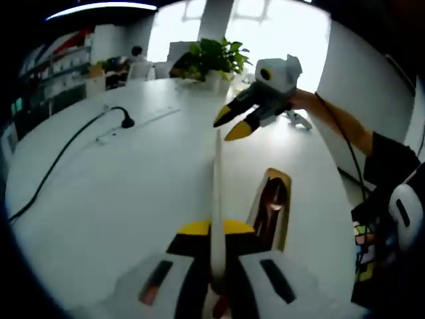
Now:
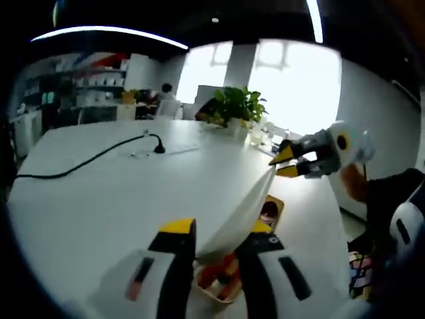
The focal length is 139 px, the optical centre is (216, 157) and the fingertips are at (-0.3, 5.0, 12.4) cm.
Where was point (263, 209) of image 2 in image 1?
[268, 188]
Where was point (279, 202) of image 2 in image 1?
[285, 176]
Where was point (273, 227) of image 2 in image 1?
[285, 213]
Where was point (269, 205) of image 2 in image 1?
[276, 186]
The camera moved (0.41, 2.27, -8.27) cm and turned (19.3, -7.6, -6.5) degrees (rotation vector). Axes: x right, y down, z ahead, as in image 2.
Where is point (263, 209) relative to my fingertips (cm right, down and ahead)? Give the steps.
Same point in image 1: (268, 188)
Lens distortion: small
Without the rotation = (268, 188) rotated by (-19.3, 7.6, 6.5) degrees = (293, 257)
Disparity in y = 257 - 209 = 48 px
Pixels from centre = 257 - 157 = 100 px
Depth = (focal length * move down - pixels from centre * move ahead) / disparity = (139 * 2.27 - 100 * (-8.27)) / 48 = (315.53 - (-827)) / 48 = 1142.53 / 48 = 23.8 cm
Right of the camera ~ 8.9 cm
Down from the camera ~ 9.7 cm
From the fingertips = (right, down, depth) - fingertips = (8.9, 9.7, 23.8) - (-0.3, 5.0, 12.4) = (9.2, 4.7, 11.4) cm
Would closing now pinch that exact spot? no
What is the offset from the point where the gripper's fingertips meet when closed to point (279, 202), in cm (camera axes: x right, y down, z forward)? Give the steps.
Same point in image 1: (285, 176)
Lens distortion: large, but it mostly cancels out here
Without the rotation = (285, 176) rotated by (-19.3, 7.6, 6.5) degrees = (315, 243)
Disparity in y = 243 - 202 = 41 px
Pixels from centre = 243 - 157 = 86 px
Depth = (focal length * move down - pixels from centre * move ahead) / disparity = (139 * 2.27 - 86 * (-8.27)) / 41 = (315.53 - (-711.22)) / 41 = 1026.75 / 41 = 25.0 cm
Right of the camera ~ 12.8 cm
Down from the camera ~ 9.1 cm
From the fingertips = (right, down, depth) - fingertips = (12.8, 9.1, 25.0) - (-0.3, 5.0, 12.4) = (13.1, 4.1, 12.6) cm
Would closing now pinch that exact spot? no
